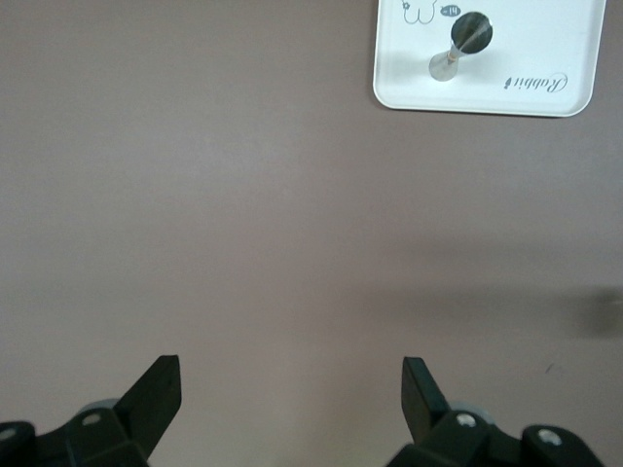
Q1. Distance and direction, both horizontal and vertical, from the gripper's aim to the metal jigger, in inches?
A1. right 7.3 and up 10.6

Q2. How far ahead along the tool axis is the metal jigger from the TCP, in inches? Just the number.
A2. 10.8

